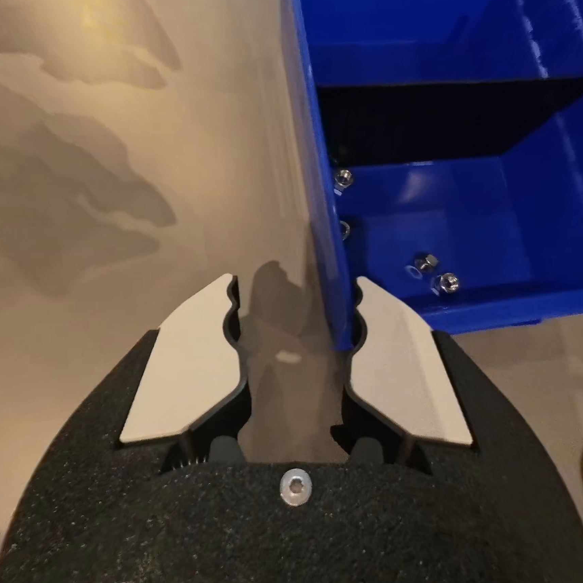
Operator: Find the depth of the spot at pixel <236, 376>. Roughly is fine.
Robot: 7 centimeters
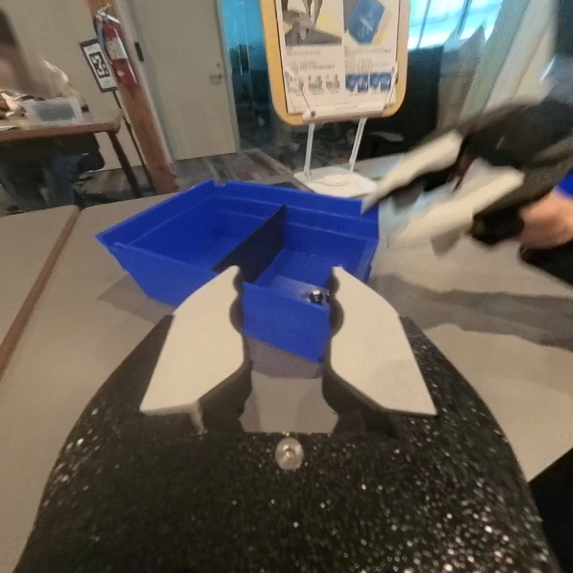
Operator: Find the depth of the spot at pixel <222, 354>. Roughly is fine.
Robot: 8 centimeters
